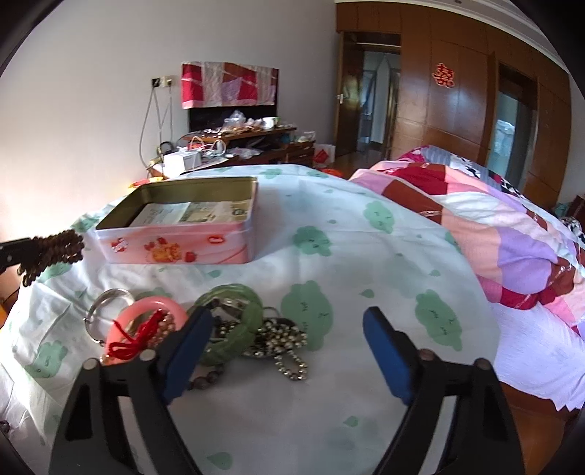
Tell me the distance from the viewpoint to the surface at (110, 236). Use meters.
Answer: around 0.196 meters
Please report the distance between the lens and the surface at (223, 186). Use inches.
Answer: around 13.0 inches
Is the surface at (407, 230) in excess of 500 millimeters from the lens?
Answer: nope
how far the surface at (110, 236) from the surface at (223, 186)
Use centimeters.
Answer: around 18.6 centimeters
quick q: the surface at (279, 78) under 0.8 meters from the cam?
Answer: nope
